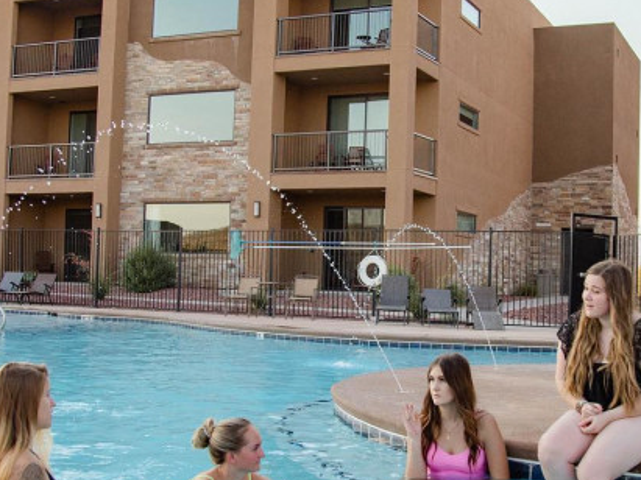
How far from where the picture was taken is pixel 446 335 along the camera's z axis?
13454 millimetres

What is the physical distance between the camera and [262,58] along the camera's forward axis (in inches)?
881

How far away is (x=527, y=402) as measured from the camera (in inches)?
258

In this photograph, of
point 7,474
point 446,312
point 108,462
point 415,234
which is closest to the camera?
point 7,474

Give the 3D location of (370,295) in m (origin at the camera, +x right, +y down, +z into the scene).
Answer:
(1.04, 1.14, 18.20)

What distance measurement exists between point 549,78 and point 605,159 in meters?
3.60

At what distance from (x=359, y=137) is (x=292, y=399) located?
48.7 feet

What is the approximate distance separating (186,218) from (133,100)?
3.82 metres

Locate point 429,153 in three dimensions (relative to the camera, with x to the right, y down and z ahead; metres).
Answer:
(2.75, -2.18, 22.13)

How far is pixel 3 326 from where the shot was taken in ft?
50.9

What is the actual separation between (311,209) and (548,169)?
10.2m

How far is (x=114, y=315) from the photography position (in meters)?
17.7

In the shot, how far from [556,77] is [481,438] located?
26.5 m

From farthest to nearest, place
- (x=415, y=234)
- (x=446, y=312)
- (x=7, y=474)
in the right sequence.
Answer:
(x=415, y=234) > (x=446, y=312) > (x=7, y=474)

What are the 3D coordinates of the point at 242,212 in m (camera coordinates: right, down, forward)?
(-2.02, -0.71, 23.07)

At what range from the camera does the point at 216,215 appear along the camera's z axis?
2367 centimetres

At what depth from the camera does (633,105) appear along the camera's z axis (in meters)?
31.8

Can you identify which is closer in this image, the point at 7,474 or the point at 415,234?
the point at 7,474

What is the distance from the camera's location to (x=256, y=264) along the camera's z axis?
22.1 meters

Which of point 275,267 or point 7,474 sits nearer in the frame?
point 7,474

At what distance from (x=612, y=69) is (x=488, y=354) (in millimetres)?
18798

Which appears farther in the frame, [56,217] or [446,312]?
[56,217]

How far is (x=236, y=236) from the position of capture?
22.6 meters
